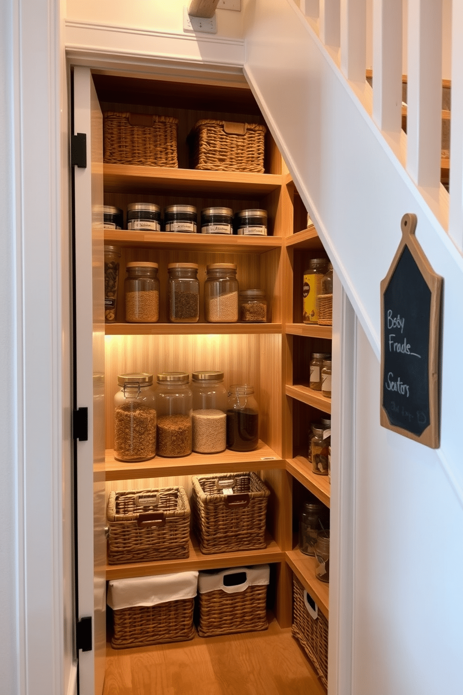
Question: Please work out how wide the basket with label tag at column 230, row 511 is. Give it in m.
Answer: 0.23

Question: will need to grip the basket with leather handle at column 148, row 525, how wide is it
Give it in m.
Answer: 0.26

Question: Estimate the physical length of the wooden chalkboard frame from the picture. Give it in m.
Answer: 0.39

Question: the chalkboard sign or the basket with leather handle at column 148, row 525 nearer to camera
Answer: chalkboard sign

